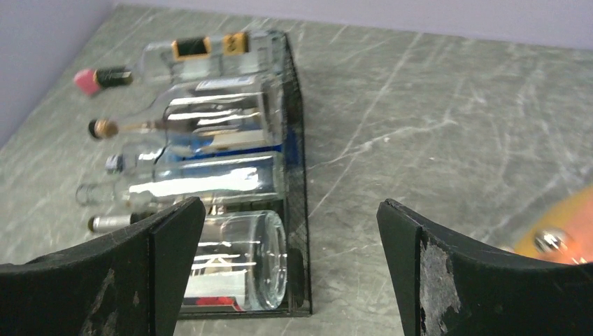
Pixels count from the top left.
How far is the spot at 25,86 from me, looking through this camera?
67.1 cm
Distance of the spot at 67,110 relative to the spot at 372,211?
67.6 cm
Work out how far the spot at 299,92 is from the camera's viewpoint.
54.4 cm
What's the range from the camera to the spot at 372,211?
45.4 cm
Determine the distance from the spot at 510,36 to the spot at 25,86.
100.4 cm
